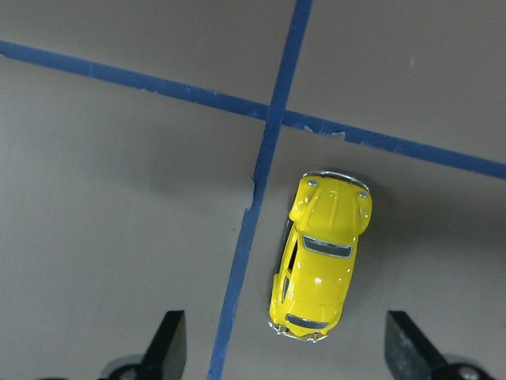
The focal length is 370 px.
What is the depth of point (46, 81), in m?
0.232
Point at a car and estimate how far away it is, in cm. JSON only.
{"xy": [329, 215], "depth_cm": 21.3}
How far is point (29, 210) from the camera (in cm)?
24.7
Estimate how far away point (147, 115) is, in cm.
23.4
